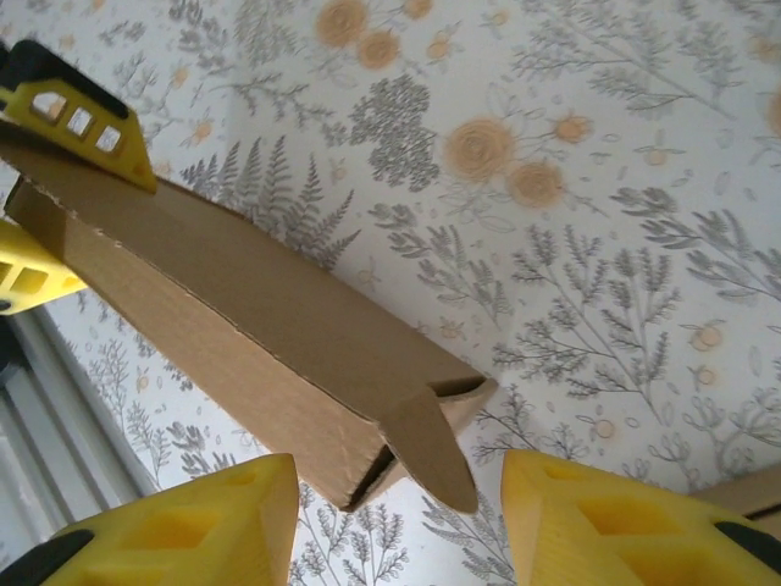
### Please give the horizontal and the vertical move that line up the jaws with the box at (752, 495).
15.0 centimetres to the right and 8.9 centimetres down

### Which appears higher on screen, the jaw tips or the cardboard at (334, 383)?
the cardboard at (334, 383)

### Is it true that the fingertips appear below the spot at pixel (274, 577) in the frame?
no

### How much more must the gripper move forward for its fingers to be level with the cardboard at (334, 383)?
roughly 4.0 centimetres

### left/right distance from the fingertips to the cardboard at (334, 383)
1.7 centimetres to the left

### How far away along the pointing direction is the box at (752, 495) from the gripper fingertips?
roughly 7.3 centimetres

